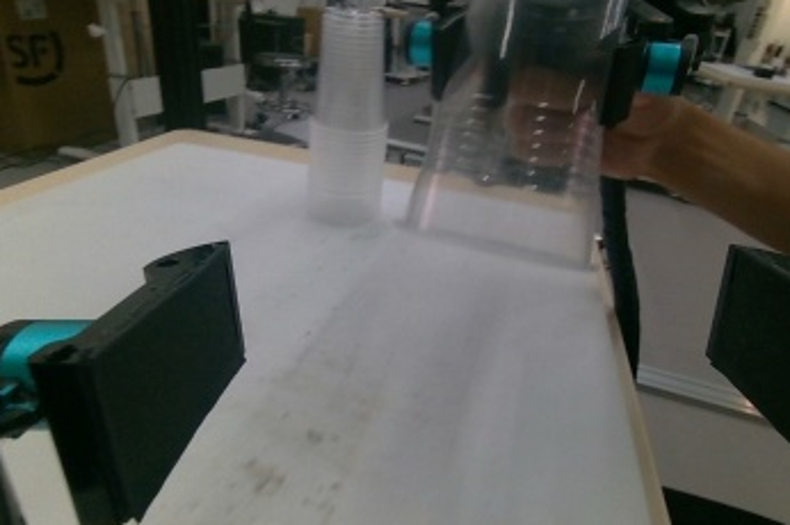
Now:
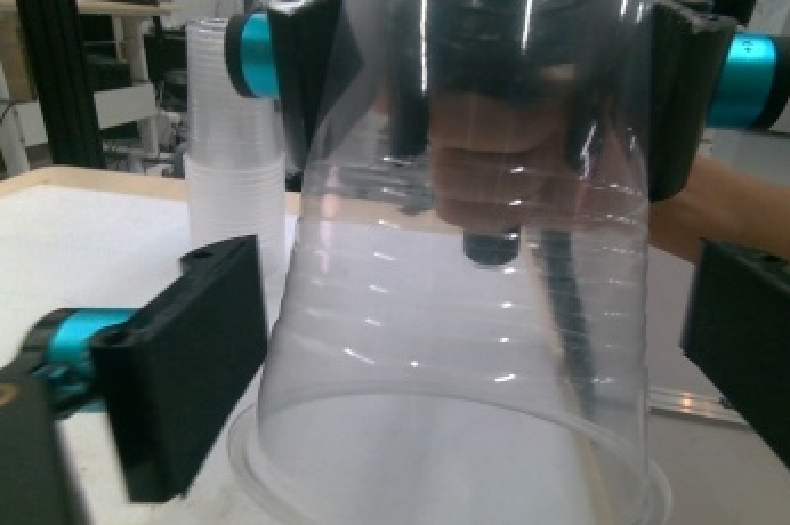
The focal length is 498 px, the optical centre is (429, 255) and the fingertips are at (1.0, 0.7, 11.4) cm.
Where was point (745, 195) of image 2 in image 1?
[772, 162]
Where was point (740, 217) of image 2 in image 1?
[765, 181]
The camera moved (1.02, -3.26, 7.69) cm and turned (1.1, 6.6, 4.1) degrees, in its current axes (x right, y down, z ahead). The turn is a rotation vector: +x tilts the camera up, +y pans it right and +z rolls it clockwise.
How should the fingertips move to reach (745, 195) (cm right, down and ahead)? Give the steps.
Match in image 1: (772, 162)
Lens distortion: small
Corrected for the turn = (772, 162) rotated by (-1.1, -6.6, -4.1) degrees = (686, 157)
Disparity in x = 686 - 745 = -59 px
Pixels from centre = 686 - 429 = 257 px
Depth = (focal length · move right - pixels from centre · move ahead) / disparity = (498 · 1.02 - 257 · 7.69) / (-59) = (507.96 - 1976.33) / (-59) = -1468.37 / (-59) = 24.9 cm
Right of the camera ≈ 16.0 cm
Down from the camera ≈ -3.1 cm
Offset = (right, down, depth) - fingertips = (16.0, -3.1, 24.9) - (1.0, 0.7, 11.4) = (15.0, -3.8, 13.5) cm
Between the fingers? no
